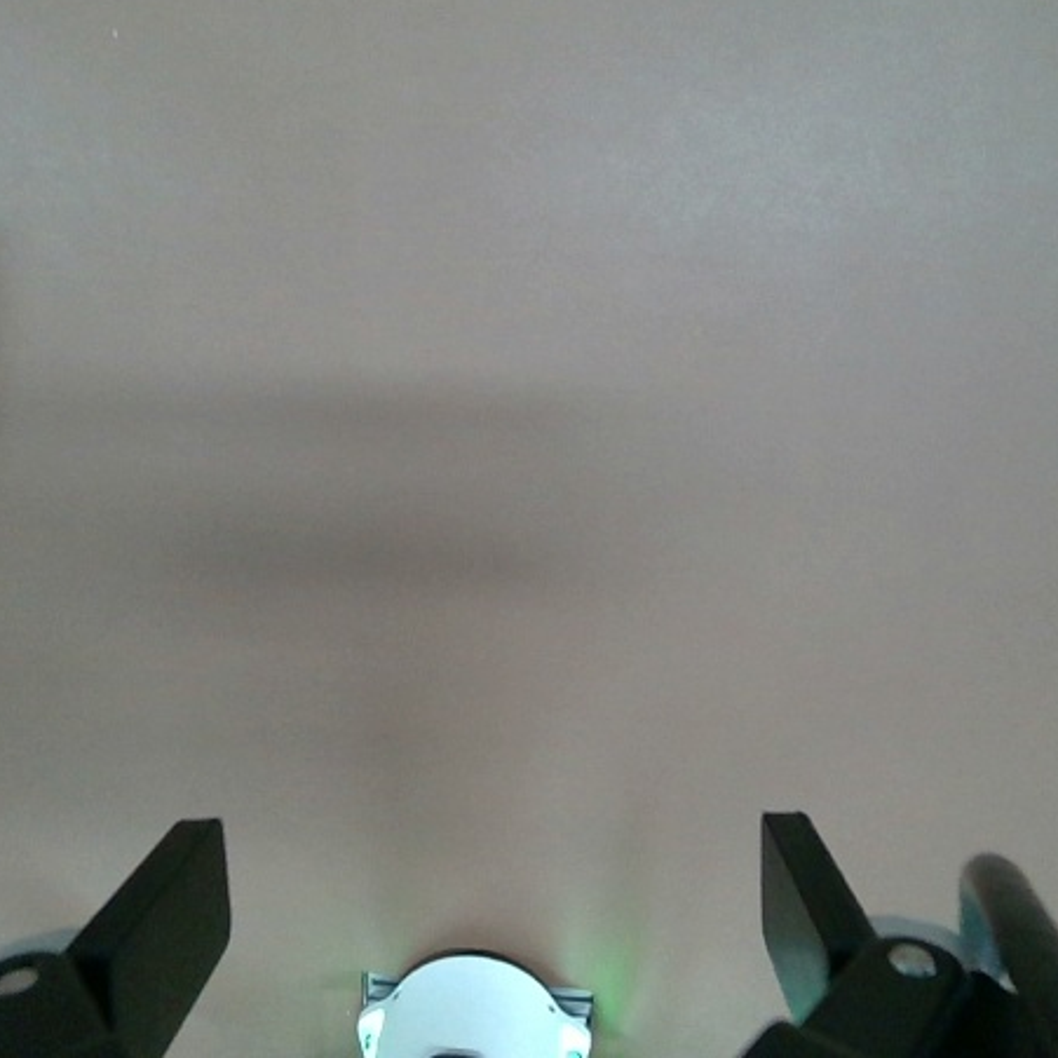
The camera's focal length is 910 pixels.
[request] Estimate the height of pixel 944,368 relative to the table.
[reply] It's 0.0 centimeters up.
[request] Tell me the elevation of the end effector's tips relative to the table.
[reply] I'd estimate 45.8 centimeters.
